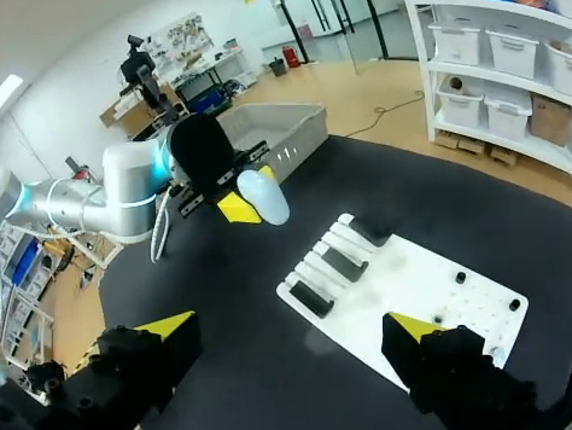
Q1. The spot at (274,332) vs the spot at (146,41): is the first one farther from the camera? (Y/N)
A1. N

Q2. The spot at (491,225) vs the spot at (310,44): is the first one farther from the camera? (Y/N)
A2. N

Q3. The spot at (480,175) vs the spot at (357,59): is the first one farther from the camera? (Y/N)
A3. N

